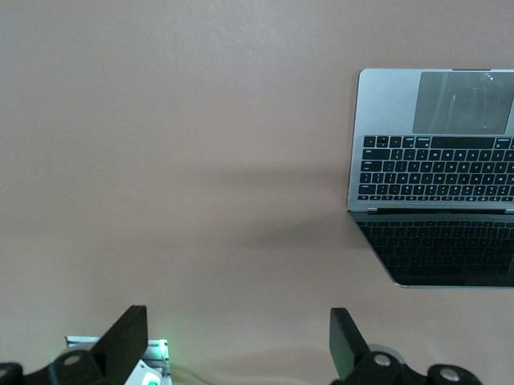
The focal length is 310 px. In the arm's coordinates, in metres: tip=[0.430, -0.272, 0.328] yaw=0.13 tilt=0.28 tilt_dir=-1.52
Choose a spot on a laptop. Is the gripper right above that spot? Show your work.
Laptop: pixel (430, 202)
Where the gripper would land: (257, 160)
Offset right in the image ≈ 0.270 m
Offset up in the image ≈ -0.069 m
Image right, in the arm's axes = (cos(yaw), sin(yaw)) = (cos(0.13), sin(0.13)) = (0.992, 0.130)
Image up, in the arm's axes = (-sin(yaw), cos(yaw)) = (-0.130, 0.992)
Move = offset right × image right + offset up × image up = 0.270 × (0.992, 0.130) + (-0.069) × (-0.130, 0.992) = (0.277, -0.033) m
Goal = tip + move = (0.430, -0.272) + (0.277, -0.033) = (0.707, -0.305) m
Length of the move = √(0.277² + (-0.033)²) = 0.279 m
Lined up (within 0.02 m)? 0.279 ≥ 0.02, so no
